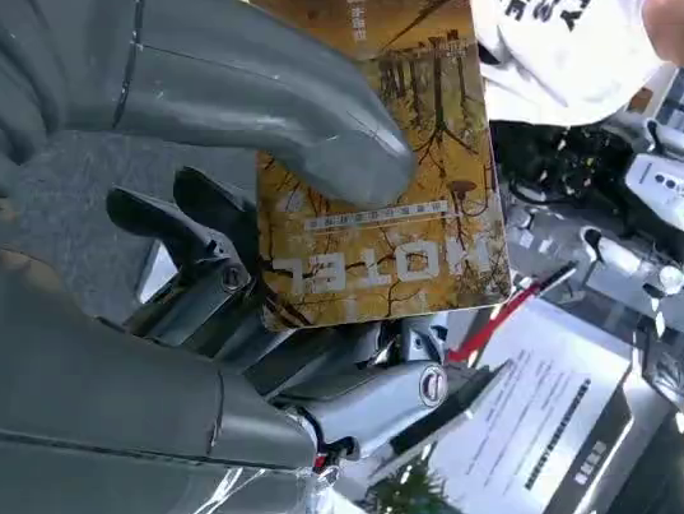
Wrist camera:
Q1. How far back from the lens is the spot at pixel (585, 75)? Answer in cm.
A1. 103.1cm.

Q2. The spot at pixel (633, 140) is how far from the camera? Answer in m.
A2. 2.037m.

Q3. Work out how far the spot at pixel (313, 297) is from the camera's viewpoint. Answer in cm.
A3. 12.8cm.

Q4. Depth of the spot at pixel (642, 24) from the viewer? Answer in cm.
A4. 97.8cm.

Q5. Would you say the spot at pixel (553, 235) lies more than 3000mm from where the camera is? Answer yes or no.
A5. No.

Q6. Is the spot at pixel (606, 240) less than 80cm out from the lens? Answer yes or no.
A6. No.

